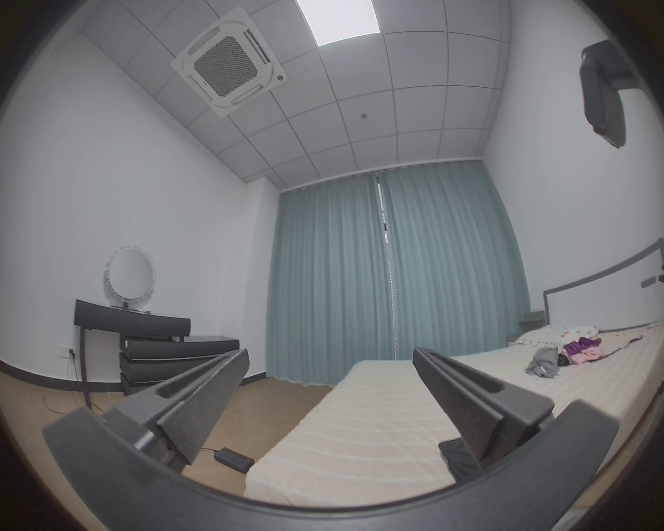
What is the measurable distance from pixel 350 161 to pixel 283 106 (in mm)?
1173

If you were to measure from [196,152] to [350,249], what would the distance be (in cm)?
241.0

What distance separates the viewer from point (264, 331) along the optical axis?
2247mm

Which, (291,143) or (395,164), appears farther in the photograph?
(395,164)

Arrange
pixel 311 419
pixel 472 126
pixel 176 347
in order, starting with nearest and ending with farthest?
pixel 311 419 < pixel 176 347 < pixel 472 126

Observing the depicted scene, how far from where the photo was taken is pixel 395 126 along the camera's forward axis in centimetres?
174.1

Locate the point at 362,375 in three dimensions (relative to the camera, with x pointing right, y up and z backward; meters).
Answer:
(0.216, -0.763, -1.115)

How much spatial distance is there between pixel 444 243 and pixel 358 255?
1.051 metres

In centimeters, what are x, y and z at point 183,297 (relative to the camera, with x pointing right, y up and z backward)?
(-160.5, -34.3, -160.4)

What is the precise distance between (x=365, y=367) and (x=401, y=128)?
8.538 feet

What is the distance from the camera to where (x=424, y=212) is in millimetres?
2069

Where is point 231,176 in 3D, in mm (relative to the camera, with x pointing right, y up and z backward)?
(-1533, 1370, -2373)

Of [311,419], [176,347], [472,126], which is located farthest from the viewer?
[472,126]

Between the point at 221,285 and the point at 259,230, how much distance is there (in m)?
0.919

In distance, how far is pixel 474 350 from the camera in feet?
4.829

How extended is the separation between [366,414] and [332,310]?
153.2cm

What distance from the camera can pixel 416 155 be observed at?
2.158m

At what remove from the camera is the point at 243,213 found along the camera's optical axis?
245.4 cm

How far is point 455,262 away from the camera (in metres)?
1.787

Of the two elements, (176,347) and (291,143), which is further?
(291,143)

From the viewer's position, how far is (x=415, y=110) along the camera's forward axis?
1503mm

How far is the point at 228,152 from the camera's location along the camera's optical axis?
2.018 meters
